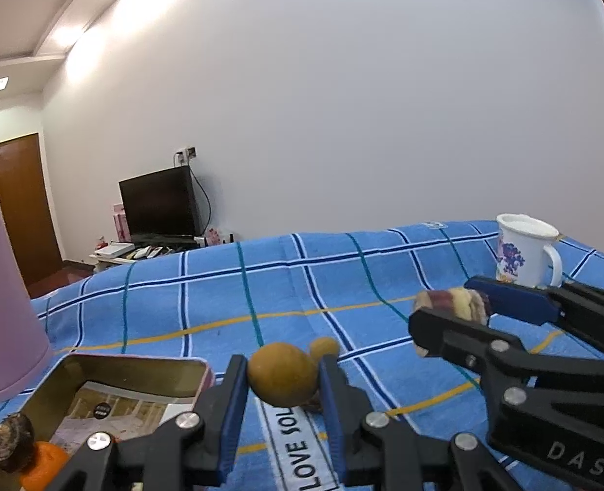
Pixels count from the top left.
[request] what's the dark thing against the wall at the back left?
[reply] a flat-screen monitor or TV
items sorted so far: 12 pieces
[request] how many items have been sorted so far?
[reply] 12 pieces
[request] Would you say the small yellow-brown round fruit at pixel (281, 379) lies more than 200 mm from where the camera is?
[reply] no
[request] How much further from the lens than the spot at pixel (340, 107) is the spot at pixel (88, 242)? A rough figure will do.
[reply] About 1412 mm further away.
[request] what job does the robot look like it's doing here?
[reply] picking up small round fruit
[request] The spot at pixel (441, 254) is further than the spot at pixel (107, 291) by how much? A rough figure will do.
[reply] 78 mm.
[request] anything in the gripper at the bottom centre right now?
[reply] Yes, a small yellow-brown round fruit is between its fingers.
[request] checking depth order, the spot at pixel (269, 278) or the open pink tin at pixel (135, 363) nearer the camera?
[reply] The open pink tin at pixel (135, 363) is in front.
